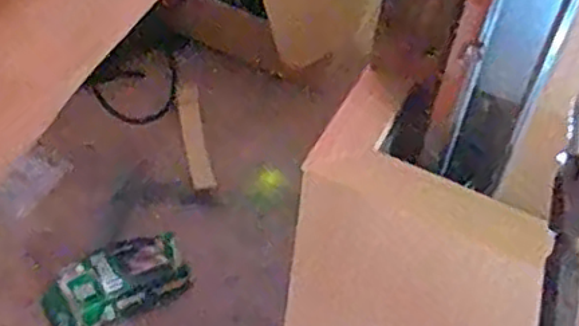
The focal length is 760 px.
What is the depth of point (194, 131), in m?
0.774
